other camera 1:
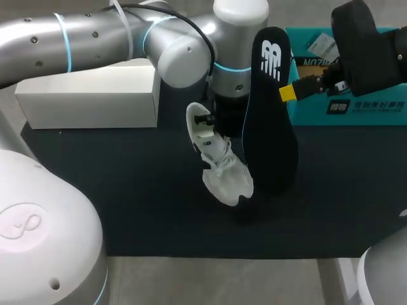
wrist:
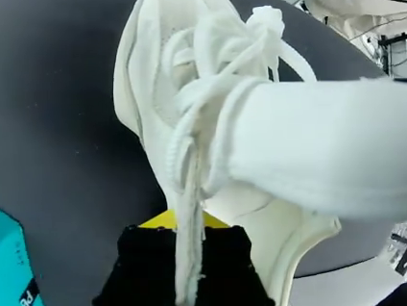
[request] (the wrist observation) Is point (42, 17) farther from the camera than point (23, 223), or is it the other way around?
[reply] point (23, 223)
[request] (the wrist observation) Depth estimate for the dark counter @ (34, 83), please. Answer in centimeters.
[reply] approximately 17.5 cm
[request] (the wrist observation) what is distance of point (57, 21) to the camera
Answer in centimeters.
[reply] approximately 16.4 cm
